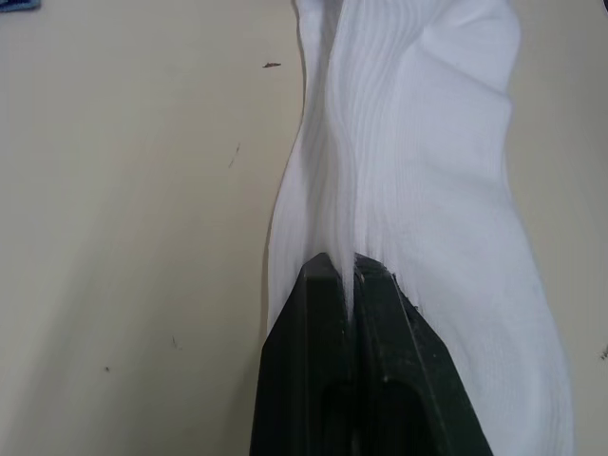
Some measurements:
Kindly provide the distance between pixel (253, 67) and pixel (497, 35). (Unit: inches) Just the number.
4.2

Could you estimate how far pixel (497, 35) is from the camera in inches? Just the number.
6.3

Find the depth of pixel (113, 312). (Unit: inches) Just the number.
4.0

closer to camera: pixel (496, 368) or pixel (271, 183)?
pixel (496, 368)

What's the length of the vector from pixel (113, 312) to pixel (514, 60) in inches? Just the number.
7.1

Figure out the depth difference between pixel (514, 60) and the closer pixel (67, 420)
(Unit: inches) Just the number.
2.8

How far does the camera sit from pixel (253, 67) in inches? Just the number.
5.9

